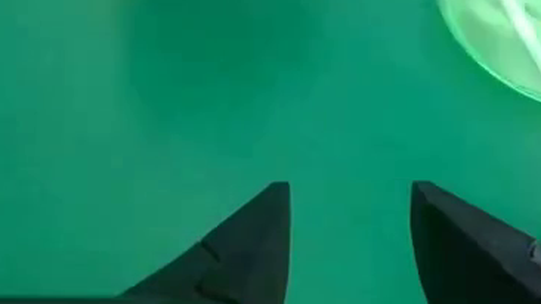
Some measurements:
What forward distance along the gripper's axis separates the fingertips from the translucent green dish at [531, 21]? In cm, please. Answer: Approximately 26.8 centimeters
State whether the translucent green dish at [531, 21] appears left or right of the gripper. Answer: Right
